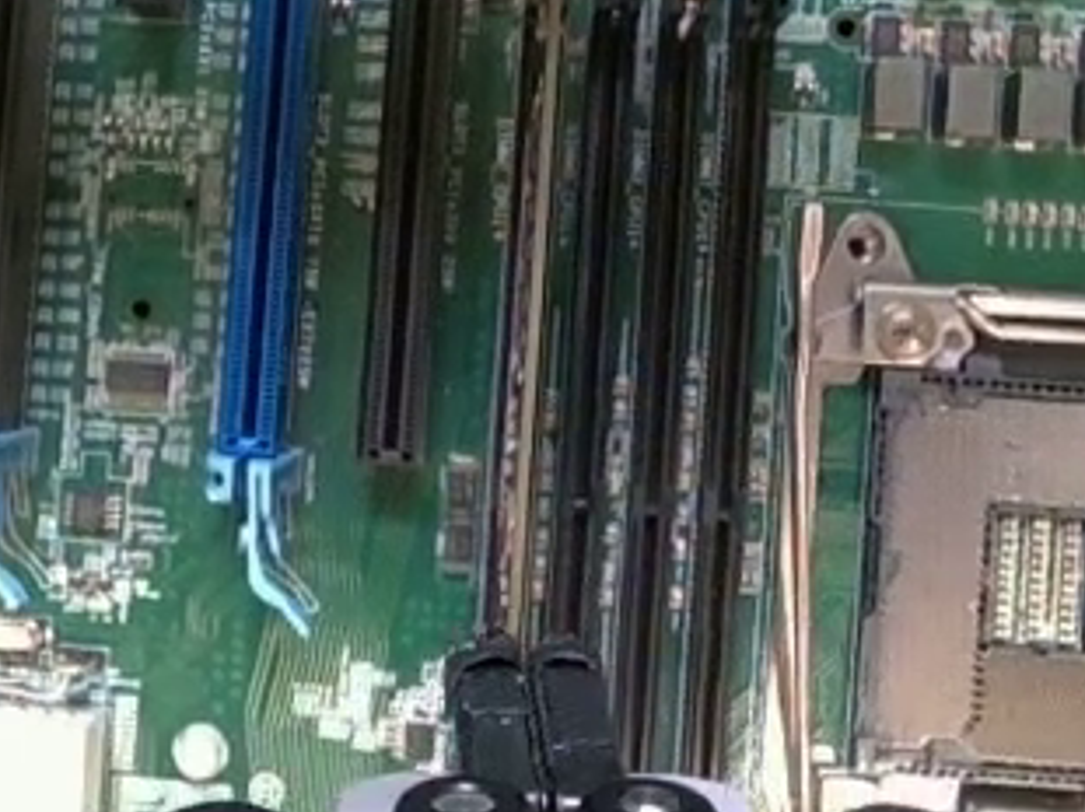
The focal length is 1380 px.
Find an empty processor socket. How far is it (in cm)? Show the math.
Location: (1051, 558)
Endpoints: (1027, 783), (1050, 385)
Size in the image = sqrt((1050 - 1027)^2 + (783 - 385)^2) = 399 px
Actual size ≈ 5.7 cm
Depth = focal length * actual size / size in the image = 1380 * 5.7 / 399 = 19.7 cm
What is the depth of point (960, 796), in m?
0.197
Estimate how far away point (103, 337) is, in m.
0.209
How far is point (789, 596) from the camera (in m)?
0.200
